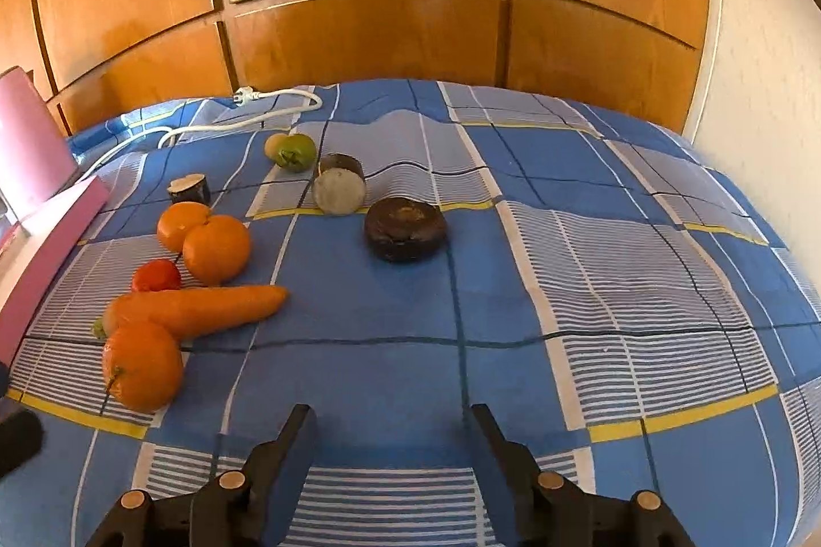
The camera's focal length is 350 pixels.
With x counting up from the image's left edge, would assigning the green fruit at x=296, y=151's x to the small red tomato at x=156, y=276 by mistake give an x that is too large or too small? too large
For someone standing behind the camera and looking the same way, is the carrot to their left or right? left
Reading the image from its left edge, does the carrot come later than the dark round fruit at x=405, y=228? no
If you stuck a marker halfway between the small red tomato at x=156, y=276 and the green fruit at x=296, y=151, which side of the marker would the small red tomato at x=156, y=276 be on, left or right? left
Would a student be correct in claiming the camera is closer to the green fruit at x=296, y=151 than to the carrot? no
